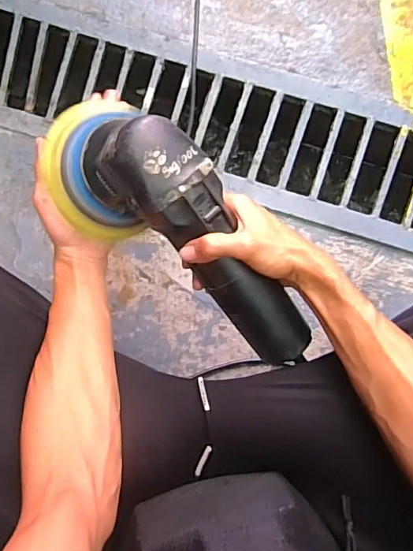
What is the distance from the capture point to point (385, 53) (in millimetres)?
801

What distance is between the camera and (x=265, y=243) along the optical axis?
41.8cm

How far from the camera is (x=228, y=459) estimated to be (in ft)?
1.613

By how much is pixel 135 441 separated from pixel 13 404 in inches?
4.97

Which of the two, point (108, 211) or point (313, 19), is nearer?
point (108, 211)

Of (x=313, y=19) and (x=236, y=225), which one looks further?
(x=313, y=19)

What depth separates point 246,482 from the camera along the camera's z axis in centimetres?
48.7

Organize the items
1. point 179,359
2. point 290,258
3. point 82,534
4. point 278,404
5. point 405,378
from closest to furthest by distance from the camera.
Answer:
point 82,534 → point 405,378 → point 290,258 → point 278,404 → point 179,359

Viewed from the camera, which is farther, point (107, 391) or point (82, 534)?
point (107, 391)

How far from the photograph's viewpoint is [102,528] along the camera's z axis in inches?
14.61

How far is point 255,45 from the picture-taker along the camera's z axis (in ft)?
2.658

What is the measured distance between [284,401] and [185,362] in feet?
1.046

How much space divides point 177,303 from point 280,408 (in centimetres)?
35.4

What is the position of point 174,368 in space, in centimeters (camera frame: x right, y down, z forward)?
(-5.3, 15.3, 78.3)

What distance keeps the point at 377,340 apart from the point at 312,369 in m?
0.091

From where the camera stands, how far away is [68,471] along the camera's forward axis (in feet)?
1.253

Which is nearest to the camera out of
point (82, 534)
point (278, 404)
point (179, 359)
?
point (82, 534)

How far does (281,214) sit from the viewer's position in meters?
0.802

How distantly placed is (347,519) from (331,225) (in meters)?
0.474

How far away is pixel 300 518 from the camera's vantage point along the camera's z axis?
459mm

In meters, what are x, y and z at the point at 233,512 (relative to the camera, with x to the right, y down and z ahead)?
(0.026, 0.225, 0.452)

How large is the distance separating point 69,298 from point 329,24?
0.658 metres

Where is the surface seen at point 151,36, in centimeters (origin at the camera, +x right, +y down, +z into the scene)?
(-9.5, -41.2, 81.7)
